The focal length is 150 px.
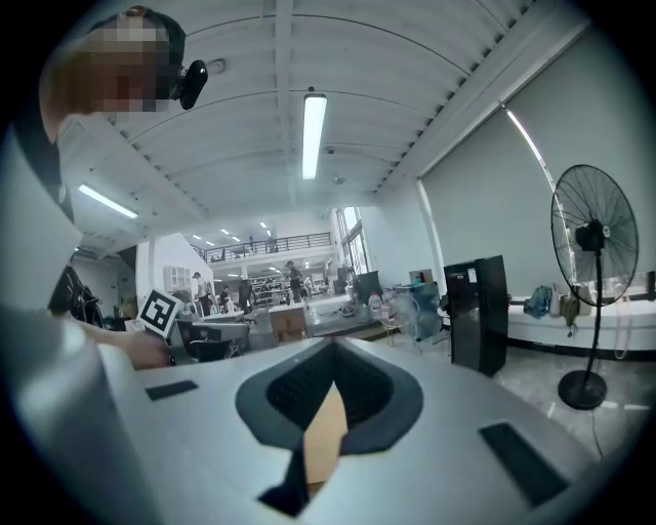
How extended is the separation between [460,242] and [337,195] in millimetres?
2551

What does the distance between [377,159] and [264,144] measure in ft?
5.906

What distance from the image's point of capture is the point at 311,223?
21.809 feet

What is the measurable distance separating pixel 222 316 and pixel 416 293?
3278 mm

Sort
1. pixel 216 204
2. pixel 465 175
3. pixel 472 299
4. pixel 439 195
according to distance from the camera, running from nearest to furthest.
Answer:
1. pixel 472 299
2. pixel 465 175
3. pixel 439 195
4. pixel 216 204

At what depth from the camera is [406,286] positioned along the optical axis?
2354mm

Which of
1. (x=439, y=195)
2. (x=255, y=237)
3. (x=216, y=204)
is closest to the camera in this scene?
(x=439, y=195)

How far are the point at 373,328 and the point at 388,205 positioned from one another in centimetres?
260.0

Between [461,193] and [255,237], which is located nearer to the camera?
[461,193]

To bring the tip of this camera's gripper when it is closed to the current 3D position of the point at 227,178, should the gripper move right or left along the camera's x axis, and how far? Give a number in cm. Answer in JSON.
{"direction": "left", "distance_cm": 170.7}

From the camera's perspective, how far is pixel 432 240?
227.3 cm

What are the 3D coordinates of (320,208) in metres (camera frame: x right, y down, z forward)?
(-0.272, -1.116, 3.214)

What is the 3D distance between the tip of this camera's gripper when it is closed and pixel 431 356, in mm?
2167

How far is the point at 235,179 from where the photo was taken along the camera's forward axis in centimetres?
213.7

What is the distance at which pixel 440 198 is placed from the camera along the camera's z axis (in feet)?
6.839

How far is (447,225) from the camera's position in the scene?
2.060m

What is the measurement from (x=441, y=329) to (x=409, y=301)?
0.758 m

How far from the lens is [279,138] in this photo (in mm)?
1611

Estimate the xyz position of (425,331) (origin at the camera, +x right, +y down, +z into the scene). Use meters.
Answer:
(1.397, 1.072, 2.003)

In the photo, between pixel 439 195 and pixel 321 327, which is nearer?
pixel 439 195

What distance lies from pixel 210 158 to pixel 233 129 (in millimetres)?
593

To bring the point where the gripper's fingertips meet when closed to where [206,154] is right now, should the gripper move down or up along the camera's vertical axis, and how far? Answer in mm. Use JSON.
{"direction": "up", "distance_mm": 1455}

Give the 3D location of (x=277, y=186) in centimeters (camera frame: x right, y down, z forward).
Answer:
(-103.1, -137.9, 260.7)

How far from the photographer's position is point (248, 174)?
2113 mm

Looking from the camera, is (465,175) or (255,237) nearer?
(465,175)

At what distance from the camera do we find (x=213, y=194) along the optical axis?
229.1 cm

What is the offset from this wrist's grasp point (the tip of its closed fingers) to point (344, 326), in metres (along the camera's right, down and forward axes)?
(0.235, 1.214, 2.715)
